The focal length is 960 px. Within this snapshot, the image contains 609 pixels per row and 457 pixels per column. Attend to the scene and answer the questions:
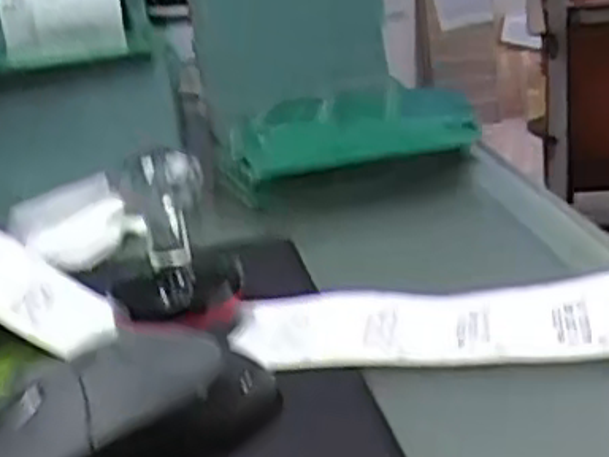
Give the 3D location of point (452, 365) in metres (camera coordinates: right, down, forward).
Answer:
(0.055, 0.051, 0.353)

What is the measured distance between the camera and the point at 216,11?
76.3 cm

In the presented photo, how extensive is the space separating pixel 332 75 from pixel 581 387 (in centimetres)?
49.2

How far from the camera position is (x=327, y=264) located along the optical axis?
55.7cm

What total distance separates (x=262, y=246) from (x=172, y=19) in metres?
0.92

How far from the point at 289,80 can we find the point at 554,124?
112.3 centimetres

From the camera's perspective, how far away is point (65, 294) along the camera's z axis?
42.0 centimetres

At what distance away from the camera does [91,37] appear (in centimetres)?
64.4

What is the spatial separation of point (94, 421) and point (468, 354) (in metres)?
0.14

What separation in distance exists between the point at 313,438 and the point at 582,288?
13.9 centimetres

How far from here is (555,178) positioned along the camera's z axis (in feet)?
6.45

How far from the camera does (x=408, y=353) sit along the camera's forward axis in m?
0.36

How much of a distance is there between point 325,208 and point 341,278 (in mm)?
44

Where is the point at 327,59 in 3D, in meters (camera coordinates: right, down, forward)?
(0.018, -0.133, 0.763)

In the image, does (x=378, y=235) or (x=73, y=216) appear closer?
(x=73, y=216)

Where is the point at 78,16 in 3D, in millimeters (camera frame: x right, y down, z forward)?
(-148, -138, 637)

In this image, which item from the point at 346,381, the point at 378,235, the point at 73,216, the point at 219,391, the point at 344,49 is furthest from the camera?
the point at 344,49

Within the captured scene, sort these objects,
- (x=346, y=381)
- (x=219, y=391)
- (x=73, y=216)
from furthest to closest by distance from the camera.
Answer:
(x=73, y=216) > (x=346, y=381) > (x=219, y=391)

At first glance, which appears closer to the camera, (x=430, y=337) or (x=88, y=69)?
(x=430, y=337)

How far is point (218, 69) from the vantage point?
2.726 feet

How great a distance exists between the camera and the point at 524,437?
0.32 metres

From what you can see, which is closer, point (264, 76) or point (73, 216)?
point (73, 216)

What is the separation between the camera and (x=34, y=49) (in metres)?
0.65
